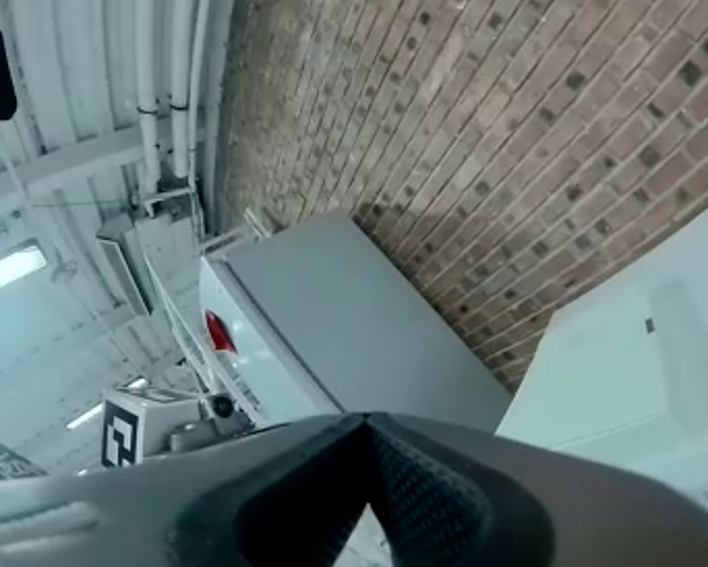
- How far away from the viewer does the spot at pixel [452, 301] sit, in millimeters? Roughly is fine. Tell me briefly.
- Close to 1079 millimeters.
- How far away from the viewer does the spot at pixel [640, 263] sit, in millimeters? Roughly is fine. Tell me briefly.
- Close to 569 millimeters.
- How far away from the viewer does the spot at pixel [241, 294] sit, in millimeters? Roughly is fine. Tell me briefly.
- Close to 821 millimeters.
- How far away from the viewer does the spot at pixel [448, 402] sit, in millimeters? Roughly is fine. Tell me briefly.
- Close to 895 millimeters.
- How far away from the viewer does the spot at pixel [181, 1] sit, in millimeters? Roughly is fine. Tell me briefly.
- Close to 888 millimeters.
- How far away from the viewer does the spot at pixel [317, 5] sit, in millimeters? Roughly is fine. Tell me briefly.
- Close to 829 millimeters.
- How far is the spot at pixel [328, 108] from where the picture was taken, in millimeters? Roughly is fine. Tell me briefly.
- 1037 millimeters.
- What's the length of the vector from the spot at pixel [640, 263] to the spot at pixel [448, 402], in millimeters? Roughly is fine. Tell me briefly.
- 642 millimeters
